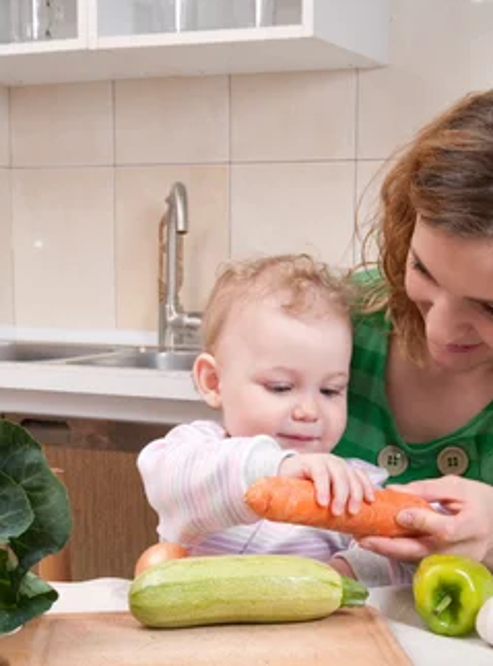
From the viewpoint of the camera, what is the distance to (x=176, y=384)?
2.20 m

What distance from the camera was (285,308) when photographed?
140 centimetres

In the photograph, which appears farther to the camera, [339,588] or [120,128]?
[120,128]

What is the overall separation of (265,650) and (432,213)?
0.53m

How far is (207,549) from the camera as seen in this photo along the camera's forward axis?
4.48 feet

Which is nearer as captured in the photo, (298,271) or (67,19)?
(298,271)

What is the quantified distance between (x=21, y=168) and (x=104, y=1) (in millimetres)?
717

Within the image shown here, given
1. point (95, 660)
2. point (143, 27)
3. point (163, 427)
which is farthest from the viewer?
point (143, 27)

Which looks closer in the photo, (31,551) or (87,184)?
(31,551)

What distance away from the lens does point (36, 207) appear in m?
3.20

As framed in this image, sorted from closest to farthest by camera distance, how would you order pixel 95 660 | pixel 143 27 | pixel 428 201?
pixel 95 660 < pixel 428 201 < pixel 143 27

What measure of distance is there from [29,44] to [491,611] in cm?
206

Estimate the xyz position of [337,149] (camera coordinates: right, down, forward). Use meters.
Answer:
(0.21, -0.42, 2.81)

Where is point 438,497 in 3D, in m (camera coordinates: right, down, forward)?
(0.19, 0.16, 1.17)

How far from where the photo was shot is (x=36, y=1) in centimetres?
287

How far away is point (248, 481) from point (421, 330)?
1.34 feet

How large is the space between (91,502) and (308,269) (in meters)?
1.00

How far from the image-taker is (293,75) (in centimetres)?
283

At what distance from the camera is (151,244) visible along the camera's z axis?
9.88 feet

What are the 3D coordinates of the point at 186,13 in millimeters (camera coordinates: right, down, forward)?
(-129, -695, 2678)

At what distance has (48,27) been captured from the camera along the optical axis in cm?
292

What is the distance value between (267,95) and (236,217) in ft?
0.96

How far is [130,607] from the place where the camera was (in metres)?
1.02
